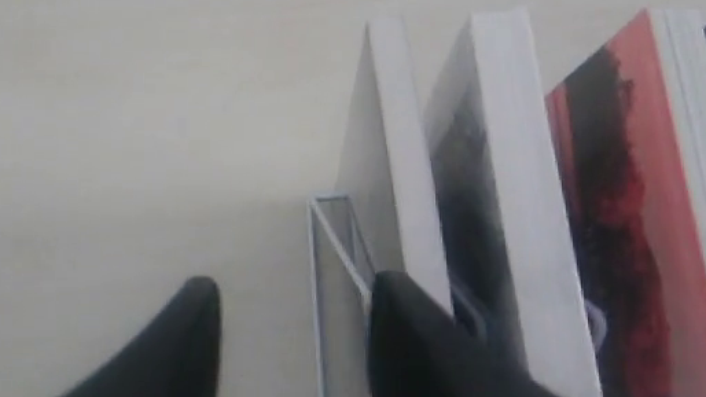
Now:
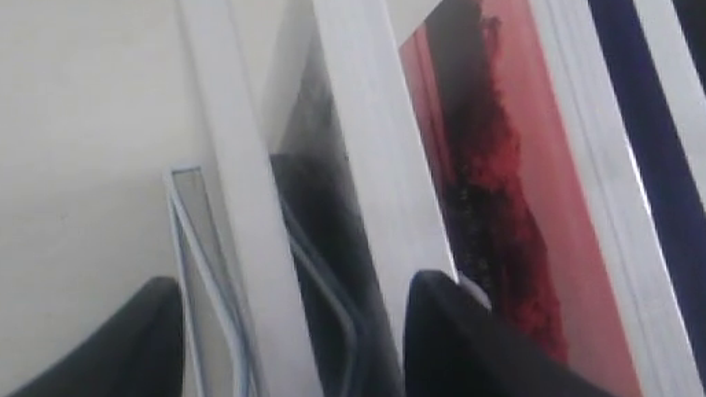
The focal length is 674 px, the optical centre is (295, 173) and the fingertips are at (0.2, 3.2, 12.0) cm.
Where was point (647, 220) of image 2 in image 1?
out of view
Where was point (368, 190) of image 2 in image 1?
[511, 211]
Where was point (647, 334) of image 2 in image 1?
out of view
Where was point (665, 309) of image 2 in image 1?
out of view
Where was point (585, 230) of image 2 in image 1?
[697, 266]
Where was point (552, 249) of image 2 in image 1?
[666, 281]
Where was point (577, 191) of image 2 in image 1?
[693, 232]
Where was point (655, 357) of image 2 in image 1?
out of view
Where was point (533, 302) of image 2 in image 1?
[645, 327]
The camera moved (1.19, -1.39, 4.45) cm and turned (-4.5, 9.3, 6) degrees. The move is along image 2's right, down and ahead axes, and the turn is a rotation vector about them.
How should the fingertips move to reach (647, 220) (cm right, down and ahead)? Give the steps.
In image 1: out of view, so can't triangulate
Estimated depth ~ 15.9 cm
Right of the camera = (x - centre x) * depth / focal length = (647 - 295) * 15.9 / 674 = 8.3 cm
Down from the camera = (y - centre y) * depth / focal length = (220 - 173) * 15.9 / 674 = 1.1 cm
Offset = (right, down, depth) - fingertips = (8.3, 1.1, 15.9) - (0.2, 3.2, 12.0) = (8.1, -2.1, 3.9) cm
Between the fingers? no
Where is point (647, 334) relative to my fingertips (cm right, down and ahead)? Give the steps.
In image 1: out of view, so can't triangulate
Estimated depth ~ 15.5 cm
Right of the camera = (x - centre x) * depth / focal length = (647 - 295) * 15.5 / 674 = 8.1 cm
Down from the camera = (y - centre y) * depth / focal length = (334 - 173) * 15.5 / 674 = 3.7 cm
Offset = (right, down, depth) - fingertips = (8.1, 3.7, 15.5) - (0.2, 3.2, 12.0) = (7.9, 0.5, 3.5) cm
Between the fingers? no
